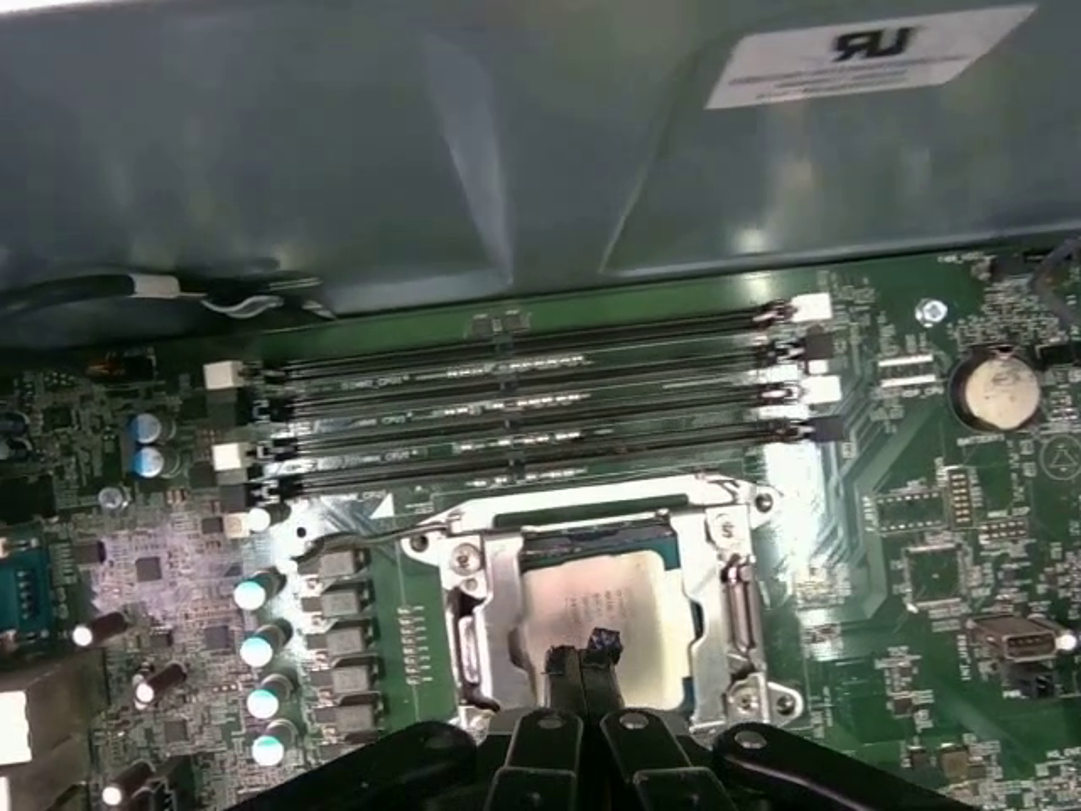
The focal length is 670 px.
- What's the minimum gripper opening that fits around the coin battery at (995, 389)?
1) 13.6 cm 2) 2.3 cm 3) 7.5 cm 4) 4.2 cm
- 2
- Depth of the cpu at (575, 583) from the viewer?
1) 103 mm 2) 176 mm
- 2
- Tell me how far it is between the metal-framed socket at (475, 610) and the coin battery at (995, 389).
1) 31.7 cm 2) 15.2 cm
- 2
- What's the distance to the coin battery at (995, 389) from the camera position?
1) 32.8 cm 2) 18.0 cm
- 2
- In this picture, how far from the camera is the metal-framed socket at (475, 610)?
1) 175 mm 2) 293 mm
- 1
